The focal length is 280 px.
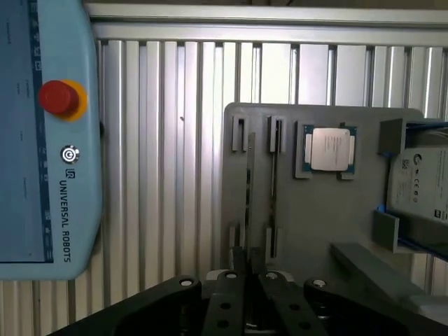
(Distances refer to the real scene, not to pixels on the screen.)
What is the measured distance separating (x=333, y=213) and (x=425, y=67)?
0.18 metres

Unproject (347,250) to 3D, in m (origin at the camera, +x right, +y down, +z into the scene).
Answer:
(0.122, 0.079, 0.270)

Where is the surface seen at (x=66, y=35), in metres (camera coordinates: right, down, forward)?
(-0.143, -0.123, 0.247)

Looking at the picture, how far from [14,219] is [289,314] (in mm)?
290

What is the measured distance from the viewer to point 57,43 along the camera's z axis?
24.7 cm

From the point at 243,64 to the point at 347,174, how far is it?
6.14 inches

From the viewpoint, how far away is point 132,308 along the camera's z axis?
8.3 cm

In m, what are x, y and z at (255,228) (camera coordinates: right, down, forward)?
(0.034, 0.060, 0.290)

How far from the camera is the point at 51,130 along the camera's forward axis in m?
0.25

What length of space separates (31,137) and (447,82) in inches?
16.75

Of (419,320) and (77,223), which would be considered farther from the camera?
(77,223)

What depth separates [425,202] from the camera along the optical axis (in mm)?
230

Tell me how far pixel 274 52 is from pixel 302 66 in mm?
33

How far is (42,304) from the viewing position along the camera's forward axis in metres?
0.30

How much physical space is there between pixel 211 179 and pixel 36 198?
0.17 meters

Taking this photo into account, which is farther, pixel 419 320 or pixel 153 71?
pixel 153 71

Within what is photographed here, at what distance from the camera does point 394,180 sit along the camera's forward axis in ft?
0.89

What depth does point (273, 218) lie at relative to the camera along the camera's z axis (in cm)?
28.5

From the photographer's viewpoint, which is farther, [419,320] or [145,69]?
[145,69]

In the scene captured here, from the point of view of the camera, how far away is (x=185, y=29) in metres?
0.29

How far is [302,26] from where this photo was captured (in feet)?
0.94
